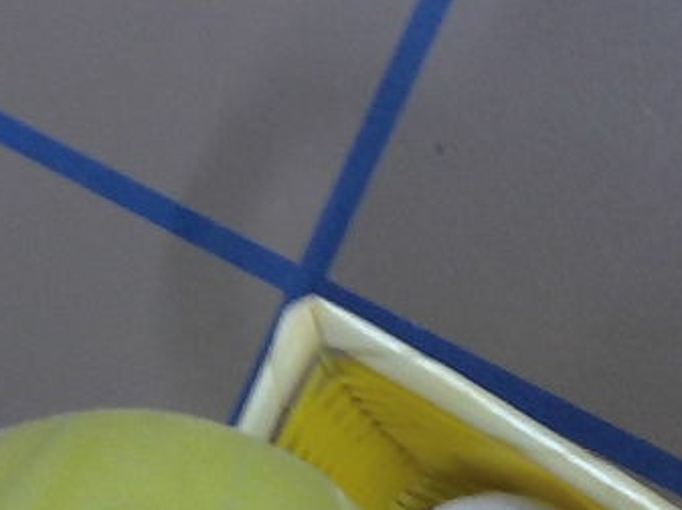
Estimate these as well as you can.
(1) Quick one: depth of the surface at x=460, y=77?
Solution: 11.7 inches
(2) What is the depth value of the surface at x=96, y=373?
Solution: 12.7 inches
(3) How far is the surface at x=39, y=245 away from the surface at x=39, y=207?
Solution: 0.5 inches
